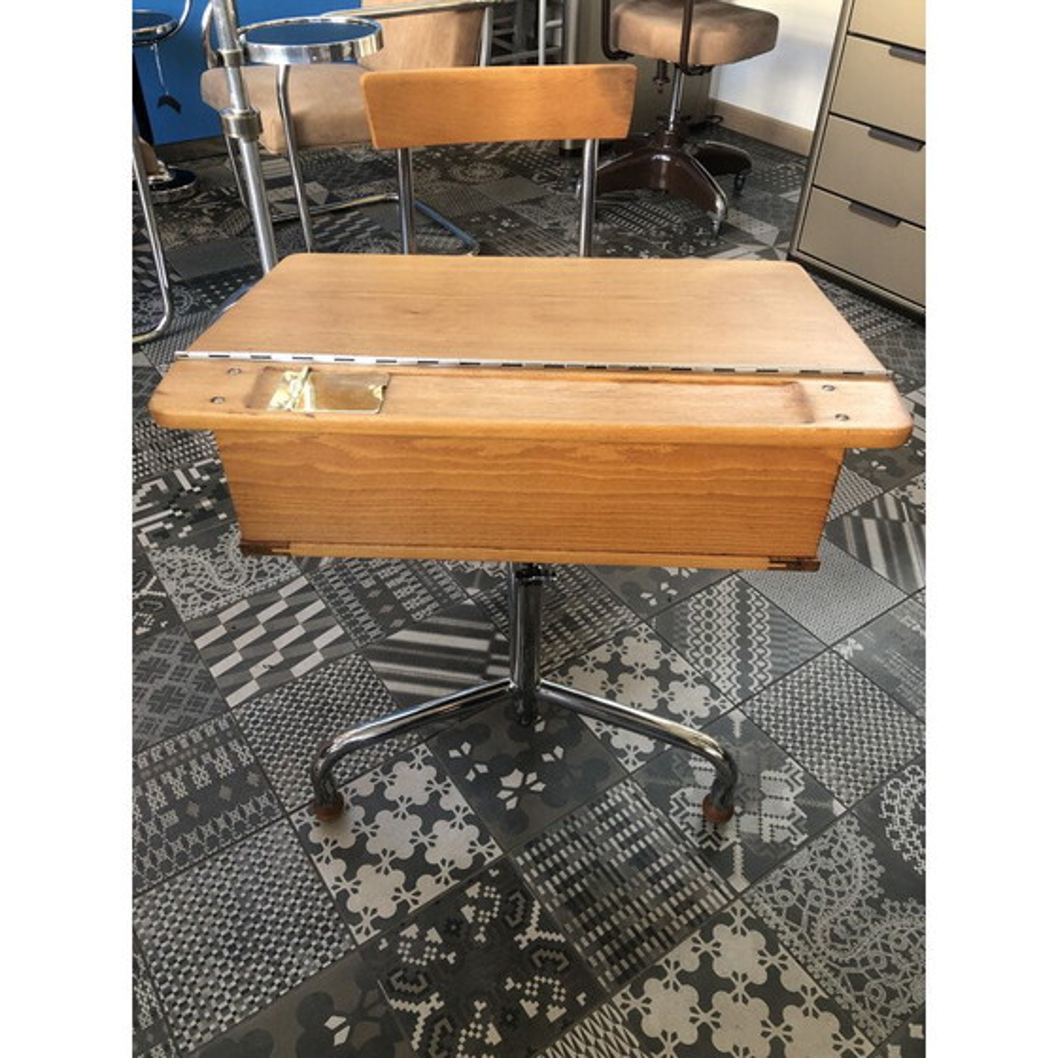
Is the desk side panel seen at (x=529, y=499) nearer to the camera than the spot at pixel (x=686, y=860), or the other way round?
the desk side panel seen at (x=529, y=499)

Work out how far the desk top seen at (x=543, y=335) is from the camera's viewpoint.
about 102.7 centimetres

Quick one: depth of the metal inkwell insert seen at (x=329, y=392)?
about 94.3 centimetres

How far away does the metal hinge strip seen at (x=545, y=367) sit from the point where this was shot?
about 97.6 centimetres

